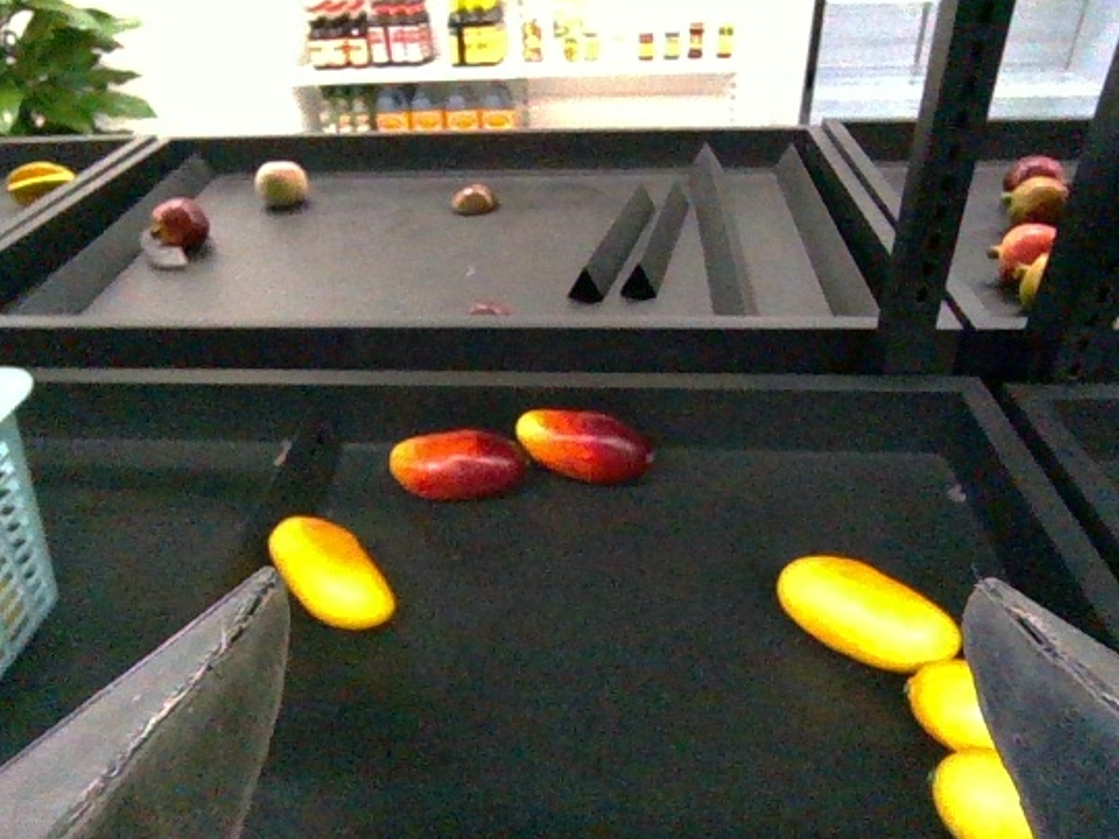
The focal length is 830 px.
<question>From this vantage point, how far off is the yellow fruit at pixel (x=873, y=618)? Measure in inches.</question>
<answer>22.4 inches.</answer>
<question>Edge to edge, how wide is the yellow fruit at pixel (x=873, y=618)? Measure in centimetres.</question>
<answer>6.4 centimetres.</answer>
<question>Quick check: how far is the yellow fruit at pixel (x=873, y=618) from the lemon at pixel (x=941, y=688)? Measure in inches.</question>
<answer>2.4 inches.</answer>
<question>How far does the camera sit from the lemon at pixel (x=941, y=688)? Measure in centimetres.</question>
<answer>52.8 centimetres.</answer>
